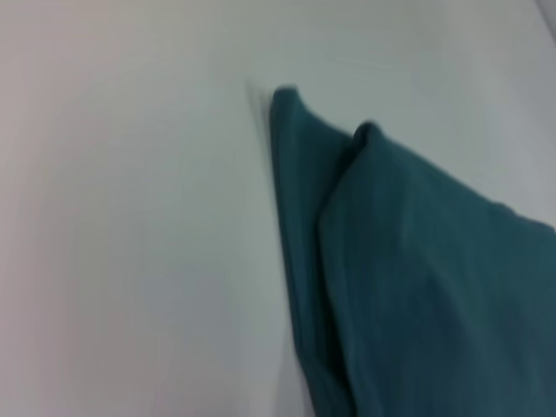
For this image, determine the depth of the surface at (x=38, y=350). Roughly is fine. 0.16 metres.
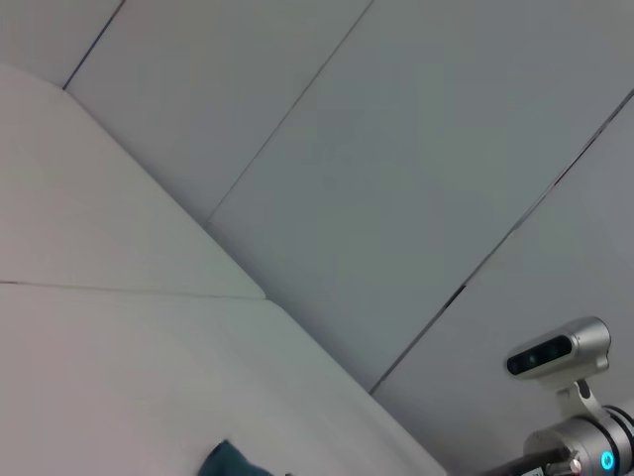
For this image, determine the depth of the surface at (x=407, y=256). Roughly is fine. 0.87 metres.
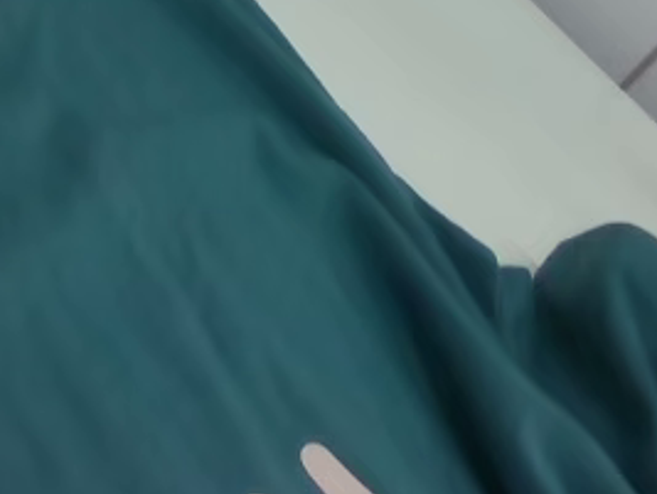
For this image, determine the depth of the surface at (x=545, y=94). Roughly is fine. 0.78 metres.
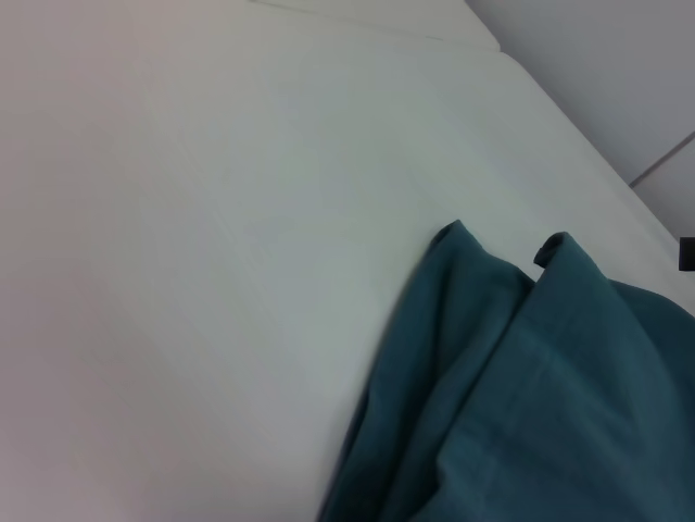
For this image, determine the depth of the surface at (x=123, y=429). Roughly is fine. 0.20 metres.
